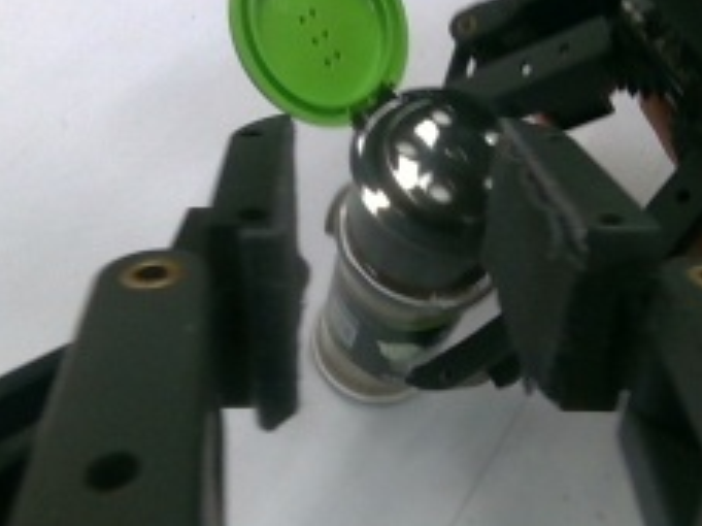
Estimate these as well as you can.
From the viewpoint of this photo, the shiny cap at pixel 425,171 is 13 centimeters away.
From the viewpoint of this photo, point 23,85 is 26 centimeters away.
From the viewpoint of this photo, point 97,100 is 26 centimeters away.
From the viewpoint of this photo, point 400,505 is 20 centimeters away.
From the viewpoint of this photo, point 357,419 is 21 centimeters away.
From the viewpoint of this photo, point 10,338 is 21 centimeters away.
